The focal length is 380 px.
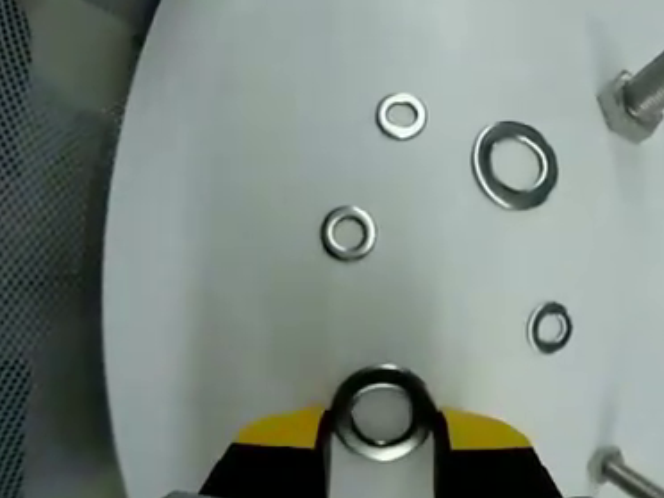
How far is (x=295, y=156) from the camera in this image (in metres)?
0.137

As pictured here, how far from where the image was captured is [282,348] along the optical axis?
130 mm

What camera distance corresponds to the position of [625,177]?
123 mm

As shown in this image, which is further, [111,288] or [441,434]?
[111,288]

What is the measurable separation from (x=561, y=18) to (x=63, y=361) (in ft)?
0.932

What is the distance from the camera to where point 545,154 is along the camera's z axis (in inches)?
5.02

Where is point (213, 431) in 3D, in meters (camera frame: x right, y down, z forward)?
(-0.047, 0.070, 0.129)

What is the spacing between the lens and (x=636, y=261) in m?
0.119

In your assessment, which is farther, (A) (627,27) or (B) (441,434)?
(A) (627,27)

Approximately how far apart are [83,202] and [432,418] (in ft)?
0.573

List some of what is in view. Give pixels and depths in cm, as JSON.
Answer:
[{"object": "large washer", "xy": [379, 381], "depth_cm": 12.1}]

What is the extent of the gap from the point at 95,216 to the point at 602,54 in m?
0.254

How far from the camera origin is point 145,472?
130 mm

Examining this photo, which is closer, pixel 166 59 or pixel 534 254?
pixel 534 254

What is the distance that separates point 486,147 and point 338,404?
107mm

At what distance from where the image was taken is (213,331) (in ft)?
0.438

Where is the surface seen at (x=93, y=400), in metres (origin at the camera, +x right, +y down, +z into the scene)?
(-0.112, 0.070, 0.141)

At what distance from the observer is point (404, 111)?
0.135 m
